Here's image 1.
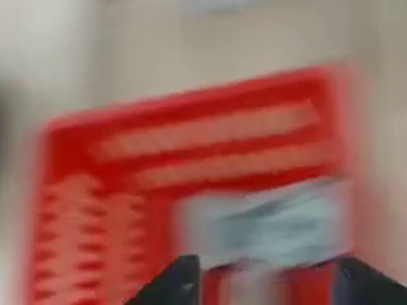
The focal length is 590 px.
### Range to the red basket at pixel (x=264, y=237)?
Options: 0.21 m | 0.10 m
0.21 m

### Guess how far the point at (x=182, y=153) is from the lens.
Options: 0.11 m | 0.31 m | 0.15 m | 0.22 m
0.22 m

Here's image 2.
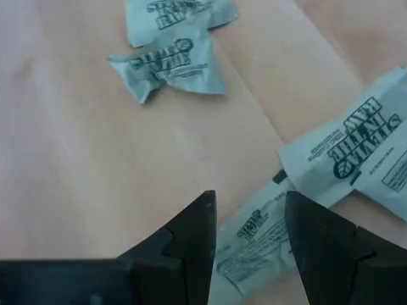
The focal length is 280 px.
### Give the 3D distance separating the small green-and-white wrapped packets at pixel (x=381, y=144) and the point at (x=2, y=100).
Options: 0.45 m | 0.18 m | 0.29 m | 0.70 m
0.18 m

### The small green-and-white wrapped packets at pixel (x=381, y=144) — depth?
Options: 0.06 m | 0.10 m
0.10 m

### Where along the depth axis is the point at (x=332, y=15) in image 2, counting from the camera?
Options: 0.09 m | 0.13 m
0.13 m

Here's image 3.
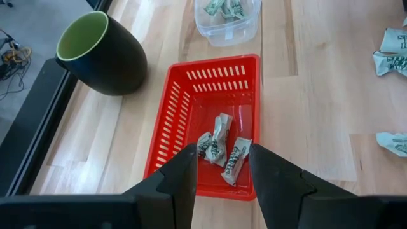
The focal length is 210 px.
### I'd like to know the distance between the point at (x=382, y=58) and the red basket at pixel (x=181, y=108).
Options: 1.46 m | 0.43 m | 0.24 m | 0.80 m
0.24 m

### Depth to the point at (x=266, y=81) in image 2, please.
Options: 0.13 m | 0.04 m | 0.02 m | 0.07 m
0.13 m

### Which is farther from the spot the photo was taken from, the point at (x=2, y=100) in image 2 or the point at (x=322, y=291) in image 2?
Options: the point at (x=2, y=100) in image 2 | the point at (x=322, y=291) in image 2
the point at (x=2, y=100) in image 2

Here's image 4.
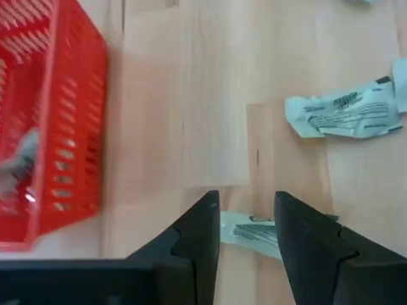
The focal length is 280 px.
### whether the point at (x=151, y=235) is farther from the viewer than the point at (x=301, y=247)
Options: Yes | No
Yes

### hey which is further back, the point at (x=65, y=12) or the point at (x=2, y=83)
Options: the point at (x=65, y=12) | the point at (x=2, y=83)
the point at (x=2, y=83)

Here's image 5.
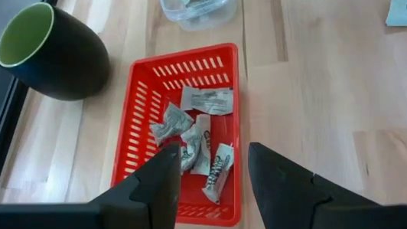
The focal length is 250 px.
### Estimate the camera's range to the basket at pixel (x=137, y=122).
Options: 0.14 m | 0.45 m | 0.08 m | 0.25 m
0.25 m

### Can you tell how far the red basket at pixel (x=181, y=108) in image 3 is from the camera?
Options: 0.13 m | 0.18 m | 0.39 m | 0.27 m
0.27 m

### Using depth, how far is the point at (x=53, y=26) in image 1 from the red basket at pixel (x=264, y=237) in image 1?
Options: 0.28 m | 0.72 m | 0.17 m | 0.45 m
0.17 m

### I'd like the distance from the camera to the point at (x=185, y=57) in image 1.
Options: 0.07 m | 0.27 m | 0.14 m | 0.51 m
0.27 m

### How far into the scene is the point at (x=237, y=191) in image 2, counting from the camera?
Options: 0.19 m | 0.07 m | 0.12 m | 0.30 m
0.12 m

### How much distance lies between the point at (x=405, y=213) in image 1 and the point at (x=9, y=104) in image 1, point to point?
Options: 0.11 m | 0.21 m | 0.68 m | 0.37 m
0.21 m

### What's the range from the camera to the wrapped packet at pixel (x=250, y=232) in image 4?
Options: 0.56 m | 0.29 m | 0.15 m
0.15 m

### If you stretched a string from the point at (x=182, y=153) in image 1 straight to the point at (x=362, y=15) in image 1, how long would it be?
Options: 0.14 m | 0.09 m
0.09 m

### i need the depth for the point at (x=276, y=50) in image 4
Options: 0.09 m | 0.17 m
0.17 m

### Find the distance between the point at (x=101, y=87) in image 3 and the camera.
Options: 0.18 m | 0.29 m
0.29 m

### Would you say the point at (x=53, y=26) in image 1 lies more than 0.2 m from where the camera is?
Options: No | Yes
Yes

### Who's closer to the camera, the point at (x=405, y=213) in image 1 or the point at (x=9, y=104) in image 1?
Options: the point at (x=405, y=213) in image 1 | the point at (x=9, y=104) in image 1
the point at (x=405, y=213) in image 1

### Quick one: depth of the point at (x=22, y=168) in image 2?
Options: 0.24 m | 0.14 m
0.14 m

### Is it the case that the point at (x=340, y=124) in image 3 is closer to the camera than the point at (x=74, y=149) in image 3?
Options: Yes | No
Yes

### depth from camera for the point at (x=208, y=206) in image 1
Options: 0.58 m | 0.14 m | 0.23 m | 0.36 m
0.23 m

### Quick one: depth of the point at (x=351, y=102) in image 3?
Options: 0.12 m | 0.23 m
0.23 m

